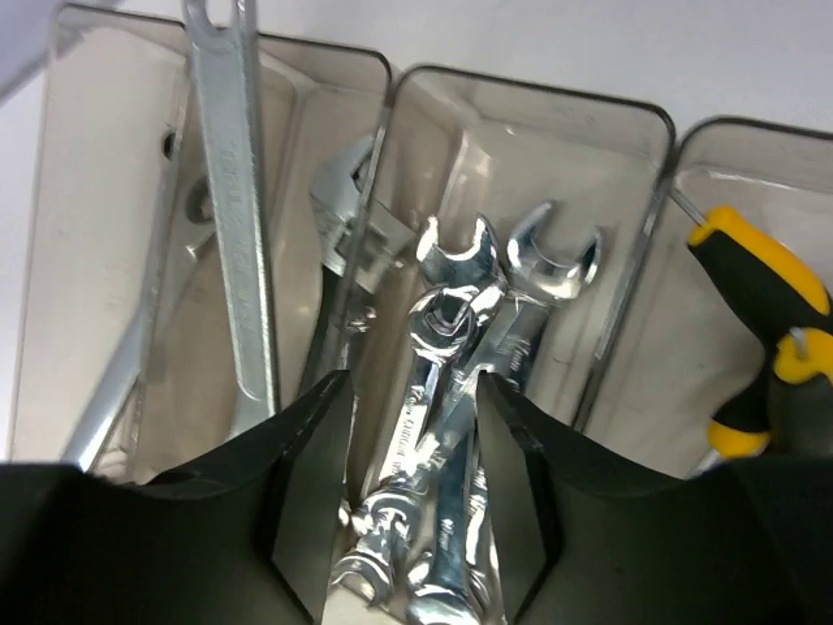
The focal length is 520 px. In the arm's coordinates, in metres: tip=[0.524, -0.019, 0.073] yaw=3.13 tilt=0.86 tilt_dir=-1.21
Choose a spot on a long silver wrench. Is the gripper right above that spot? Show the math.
Long silver wrench: at (232, 195)
Where the gripper would land: (471, 353)
Error right in the picture ≈ -0.074 m
Error up in the picture ≈ 0.059 m
Picture right, in the arm's axes = (cos(yaw), sin(yaw)) = (cos(3.13), sin(3.13)) = (-1.000, 0.012)
Picture up, in the arm's axes = (-sin(yaw), cos(yaw)) = (-0.012, -1.000)
Move = error right × picture right + error up × picture up = -0.074 × (-1.000, 0.012) + 0.059 × (-0.012, -1.000) = (0.073, -0.060) m
Target = tip + move = (0.524, -0.019) + (0.073, -0.060) = (0.597, -0.079) m
Distance to move = √(0.073² + (-0.060)²) = 0.094 m
Lined up (within 0.02 m)? 0.094 ≥ 0.02, so no
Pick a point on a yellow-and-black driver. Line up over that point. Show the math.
Yellow-and-black driver: at (762, 280)
Where the gripper would land: (471, 353)
Error right in the picture ≈ 0.091 m
Error up in the picture ≈ 0.029 m
Picture right, in the arm's axes = (cos(yaw), sin(yaw)) = (cos(3.13), sin(3.13)) = (-1.000, 0.012)
Picture up, in the arm's axes = (-sin(yaw), cos(yaw)) = (-0.012, -1.000)
Move = error right × picture right + error up × picture up = 0.091 × (-1.000, 0.012) + 0.029 × (-0.012, -1.000) = (-0.091, -0.028) m
Target = tip + move = (0.524, -0.019) + (-0.091, -0.028) = (0.433, -0.047) m
Distance to move = √((-0.091)² + (-0.028)²) = 0.095 m
Lined up before moving (within 0.02 m)? 0.095 ≥ 0.02, so no
